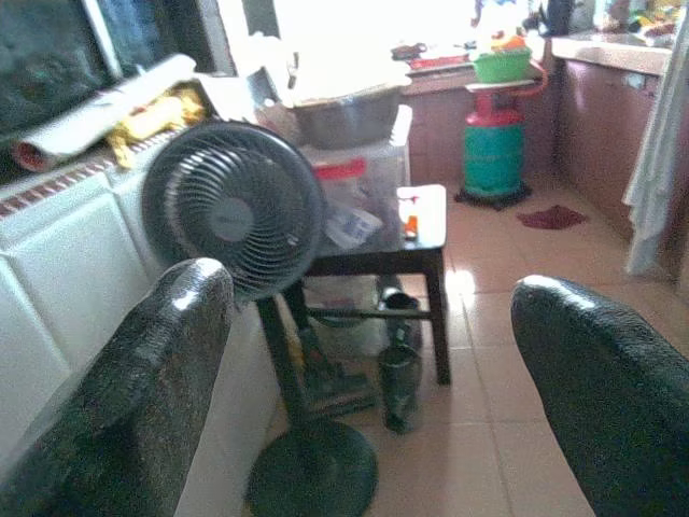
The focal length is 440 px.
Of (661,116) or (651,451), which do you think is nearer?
(651,451)

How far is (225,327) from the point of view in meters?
0.096

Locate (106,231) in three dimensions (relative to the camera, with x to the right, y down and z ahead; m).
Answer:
(-0.333, -0.037, 0.595)

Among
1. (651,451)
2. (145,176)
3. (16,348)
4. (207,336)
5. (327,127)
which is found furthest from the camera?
(327,127)

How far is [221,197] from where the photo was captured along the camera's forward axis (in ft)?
1.900

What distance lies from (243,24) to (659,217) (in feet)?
4.271

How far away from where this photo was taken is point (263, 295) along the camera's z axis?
614 millimetres

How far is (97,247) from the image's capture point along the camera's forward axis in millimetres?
577

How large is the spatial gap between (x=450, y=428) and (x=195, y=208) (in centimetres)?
77.2

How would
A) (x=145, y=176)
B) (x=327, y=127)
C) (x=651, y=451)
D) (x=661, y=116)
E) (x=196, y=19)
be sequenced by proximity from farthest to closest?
(x=661, y=116) > (x=196, y=19) > (x=327, y=127) > (x=145, y=176) > (x=651, y=451)

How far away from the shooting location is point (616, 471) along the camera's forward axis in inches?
2.67

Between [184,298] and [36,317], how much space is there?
51.2 centimetres

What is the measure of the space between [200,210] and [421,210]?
2.157 ft

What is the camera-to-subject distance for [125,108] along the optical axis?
667mm

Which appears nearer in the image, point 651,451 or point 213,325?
point 651,451

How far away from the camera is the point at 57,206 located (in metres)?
0.520

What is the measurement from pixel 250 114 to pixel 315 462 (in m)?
0.757

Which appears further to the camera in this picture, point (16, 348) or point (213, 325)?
point (16, 348)

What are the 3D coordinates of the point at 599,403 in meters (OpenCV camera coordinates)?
(0.041, 0.024, 0.071)

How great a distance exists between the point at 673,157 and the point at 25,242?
1.469 m

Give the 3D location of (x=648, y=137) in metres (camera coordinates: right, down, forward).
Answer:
(0.858, -0.344, 1.232)

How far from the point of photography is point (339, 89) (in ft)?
2.841

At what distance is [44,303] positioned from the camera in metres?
0.489
